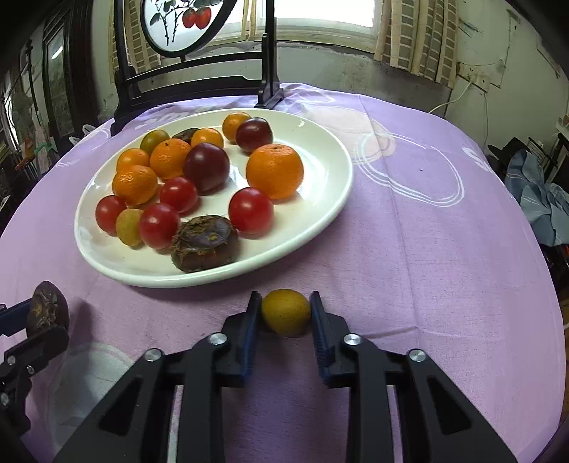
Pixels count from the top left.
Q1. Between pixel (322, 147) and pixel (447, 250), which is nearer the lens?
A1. Pixel (447, 250), I think.

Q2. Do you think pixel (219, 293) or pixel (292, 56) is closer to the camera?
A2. Pixel (219, 293) is closer.

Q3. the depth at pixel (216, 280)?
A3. Pixel (216, 280) sits about 0.095 m away.

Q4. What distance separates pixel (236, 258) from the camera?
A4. 0.130 m.

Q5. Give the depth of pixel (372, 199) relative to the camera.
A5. Roughly 0.181 m from the viewpoint.

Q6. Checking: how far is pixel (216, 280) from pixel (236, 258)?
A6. About 0.035 m.

